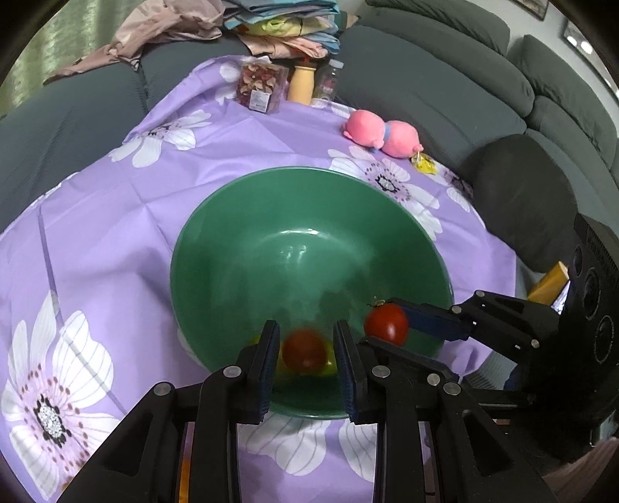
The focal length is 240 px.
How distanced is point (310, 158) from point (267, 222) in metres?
0.153

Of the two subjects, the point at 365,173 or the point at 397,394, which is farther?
the point at 365,173

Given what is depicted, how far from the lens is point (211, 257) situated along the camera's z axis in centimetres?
18.8

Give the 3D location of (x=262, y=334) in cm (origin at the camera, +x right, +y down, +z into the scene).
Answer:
(-2.1, 3.1, 10.3)

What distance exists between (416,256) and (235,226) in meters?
0.168

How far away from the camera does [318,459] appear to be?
0.409 ft

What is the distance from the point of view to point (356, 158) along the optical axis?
39.3cm

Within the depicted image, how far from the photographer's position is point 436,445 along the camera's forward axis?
5.0 cm

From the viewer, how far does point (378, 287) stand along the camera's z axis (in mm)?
238

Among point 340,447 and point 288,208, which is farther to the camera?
point 288,208

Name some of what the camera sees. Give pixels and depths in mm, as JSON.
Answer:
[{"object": "green bowl", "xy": [232, 240], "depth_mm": 211}]

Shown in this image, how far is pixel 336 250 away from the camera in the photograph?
25.4 centimetres

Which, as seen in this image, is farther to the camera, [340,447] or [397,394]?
[340,447]

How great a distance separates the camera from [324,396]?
0.135 m

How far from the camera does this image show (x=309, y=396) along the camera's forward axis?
0.134m

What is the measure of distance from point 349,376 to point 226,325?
0.442ft

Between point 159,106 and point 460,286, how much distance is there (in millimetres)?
639

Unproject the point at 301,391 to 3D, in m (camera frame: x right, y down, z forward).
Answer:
(-0.004, 0.080, 0.136)
